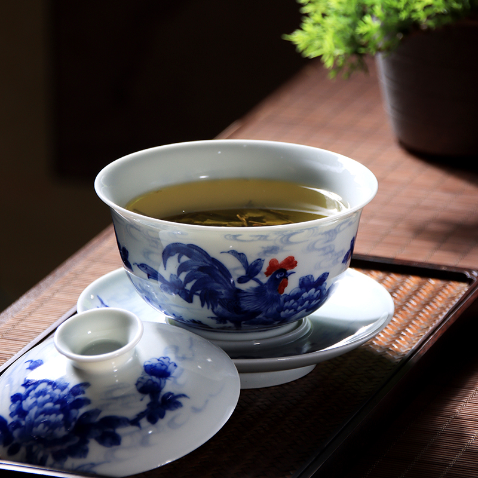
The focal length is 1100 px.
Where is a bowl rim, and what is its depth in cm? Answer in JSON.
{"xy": [221, 227], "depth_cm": 37.1}
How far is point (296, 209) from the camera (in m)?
0.430
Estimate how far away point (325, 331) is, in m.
0.417
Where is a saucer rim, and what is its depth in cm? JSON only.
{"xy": [290, 358], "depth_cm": 38.0}
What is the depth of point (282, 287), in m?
0.387
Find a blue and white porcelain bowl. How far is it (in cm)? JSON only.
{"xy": [236, 254], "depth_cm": 37.8}
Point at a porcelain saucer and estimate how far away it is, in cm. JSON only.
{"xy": [282, 352], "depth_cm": 40.0}
